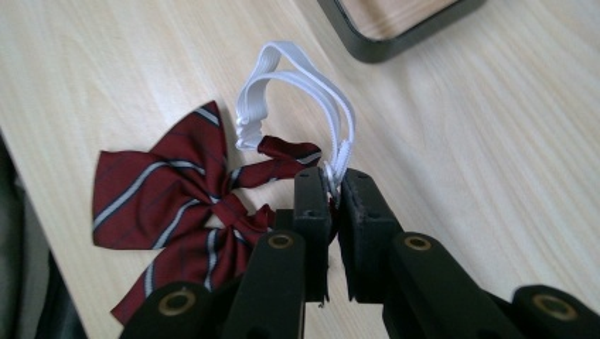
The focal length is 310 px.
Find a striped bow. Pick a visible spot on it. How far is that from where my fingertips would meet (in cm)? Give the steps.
Where the fingertips would meet: at (323, 187), depth ≈ 11.2 cm
Striped bow: at (163, 187), depth ≈ 18.0 cm
Forward = object depth − fingertip depth = 18.0 − 11.2 = 6.8 cm
Right of the fingertips ≈ -8.9 cm
Down from the fingertips ≈ 0.4 cm
Distance = √(forward² + right² + down²) = √(6.8² + (-8.9)² + 0.4²) = 11.2 cm
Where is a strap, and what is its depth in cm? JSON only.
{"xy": [303, 76], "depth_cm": 10.8}
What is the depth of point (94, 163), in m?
0.20
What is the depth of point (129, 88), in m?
0.20
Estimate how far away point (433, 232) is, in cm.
18.0
